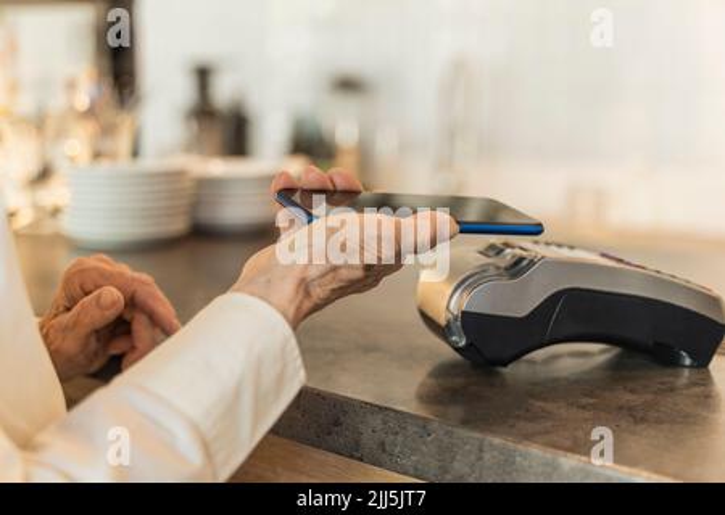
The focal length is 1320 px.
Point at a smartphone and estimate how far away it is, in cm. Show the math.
Position in the image: (456, 206)
Edges: (276, 197), (540, 222)
Size in pixels = sqrt((540 - 276)**2 + (222 - 197)**2) = 265 px
Physical size ~ 14.5 cm
Depth = focal length * physical size / size in pixels = 1320 * 14.5 / 265 = 72.2 cm
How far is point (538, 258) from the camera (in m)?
0.745
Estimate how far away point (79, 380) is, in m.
0.829
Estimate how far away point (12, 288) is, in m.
0.648
